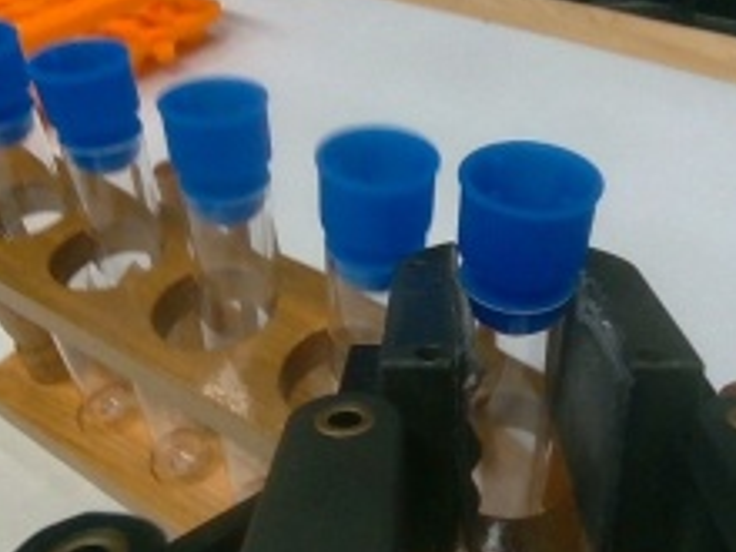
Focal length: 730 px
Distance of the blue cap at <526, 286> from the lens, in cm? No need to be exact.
roughly 7 centimetres
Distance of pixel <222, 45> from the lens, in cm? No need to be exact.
roughly 42 centimetres
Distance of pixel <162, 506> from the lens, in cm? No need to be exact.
roughly 19 centimetres
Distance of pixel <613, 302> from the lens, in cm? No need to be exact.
roughly 8 centimetres
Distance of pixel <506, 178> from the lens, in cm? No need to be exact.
roughly 7 centimetres
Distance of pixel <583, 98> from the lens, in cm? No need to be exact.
roughly 35 centimetres
